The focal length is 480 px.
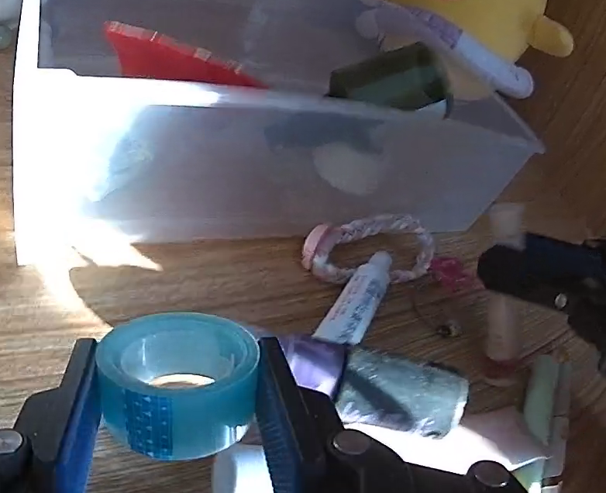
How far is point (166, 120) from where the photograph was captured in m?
0.13

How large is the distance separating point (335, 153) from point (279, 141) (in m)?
0.03

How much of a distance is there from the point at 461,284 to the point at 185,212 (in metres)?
0.15

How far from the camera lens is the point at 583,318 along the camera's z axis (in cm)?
14.5

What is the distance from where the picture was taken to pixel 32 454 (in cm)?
6.7

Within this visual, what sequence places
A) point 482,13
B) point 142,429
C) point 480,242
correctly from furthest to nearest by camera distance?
point 482,13 → point 480,242 → point 142,429

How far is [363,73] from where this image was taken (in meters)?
0.21

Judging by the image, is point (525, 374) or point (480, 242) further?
point (480, 242)

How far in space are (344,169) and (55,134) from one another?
111 millimetres

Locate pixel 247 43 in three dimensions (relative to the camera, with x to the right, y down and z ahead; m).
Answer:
(-0.032, -0.134, 0.294)

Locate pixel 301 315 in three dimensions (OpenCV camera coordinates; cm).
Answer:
(0.0, 2.8, 19.3)

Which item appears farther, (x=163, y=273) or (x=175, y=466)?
(x=163, y=273)

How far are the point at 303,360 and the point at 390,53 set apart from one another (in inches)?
5.69

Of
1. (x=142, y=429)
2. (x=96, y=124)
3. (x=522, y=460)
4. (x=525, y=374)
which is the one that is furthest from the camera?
(x=525, y=374)

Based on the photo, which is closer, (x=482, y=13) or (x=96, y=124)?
(x=96, y=124)

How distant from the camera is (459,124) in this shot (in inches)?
7.65

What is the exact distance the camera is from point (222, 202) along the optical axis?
0.18m

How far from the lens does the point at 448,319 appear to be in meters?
0.23

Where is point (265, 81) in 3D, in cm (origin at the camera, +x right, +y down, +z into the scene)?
(-2.2, -11.0, 30.7)

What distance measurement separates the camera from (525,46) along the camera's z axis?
0.36 m

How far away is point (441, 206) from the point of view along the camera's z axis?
249 mm

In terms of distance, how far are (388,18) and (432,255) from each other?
18.7 cm
